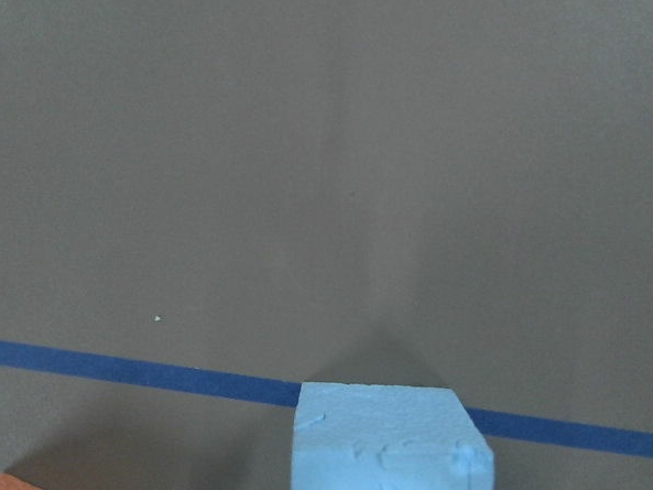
1. nearer the camera? pixel <401, 301> or pixel <302, 436>
a: pixel <401, 301> b: pixel <302, 436>
b
2. How far does the camera sit from pixel <546, 428>?
a: 20.0 centimetres b: 12.2 centimetres
a
3. camera to pixel <165, 224> distance pls
a: 19.8 centimetres b: 30.6 centimetres
a
4. camera to pixel <447, 198> distance pls
a: 19.6 centimetres b: 10.4 centimetres c: 37.0 centimetres
a
